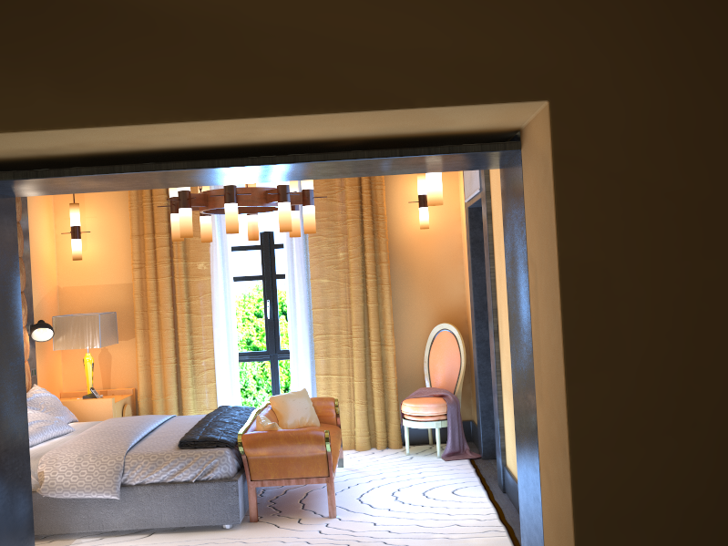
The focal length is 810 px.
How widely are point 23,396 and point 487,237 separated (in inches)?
130

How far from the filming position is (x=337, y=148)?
368 centimetres

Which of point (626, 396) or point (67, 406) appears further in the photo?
point (67, 406)

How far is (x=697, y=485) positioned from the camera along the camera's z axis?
290 centimetres

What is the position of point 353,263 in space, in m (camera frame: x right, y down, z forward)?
(-0.10, -0.08, 7.50)

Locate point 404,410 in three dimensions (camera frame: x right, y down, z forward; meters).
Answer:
(0.36, 1.22, 7.15)

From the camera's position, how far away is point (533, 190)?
327 centimetres

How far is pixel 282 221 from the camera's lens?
5.46m

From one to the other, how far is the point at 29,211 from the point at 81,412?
184 cm

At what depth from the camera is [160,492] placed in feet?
17.2

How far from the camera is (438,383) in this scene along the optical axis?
7438 millimetres

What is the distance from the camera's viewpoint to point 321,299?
7.58 meters

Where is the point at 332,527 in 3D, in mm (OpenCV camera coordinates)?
(-206, 1642, 5208)

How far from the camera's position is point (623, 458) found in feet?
9.54

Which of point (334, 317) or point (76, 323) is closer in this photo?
point (76, 323)

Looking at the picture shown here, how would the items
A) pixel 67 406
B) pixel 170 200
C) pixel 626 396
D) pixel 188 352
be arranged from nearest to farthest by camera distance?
pixel 626 396 < pixel 170 200 < pixel 67 406 < pixel 188 352

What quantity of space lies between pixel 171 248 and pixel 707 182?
559 centimetres

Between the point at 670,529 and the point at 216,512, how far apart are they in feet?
10.5

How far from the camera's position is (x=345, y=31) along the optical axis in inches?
115

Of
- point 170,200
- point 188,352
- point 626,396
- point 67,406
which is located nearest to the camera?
point 626,396

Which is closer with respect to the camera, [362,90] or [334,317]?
[362,90]

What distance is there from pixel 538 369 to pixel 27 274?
16.8 feet

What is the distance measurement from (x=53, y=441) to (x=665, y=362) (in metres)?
4.65
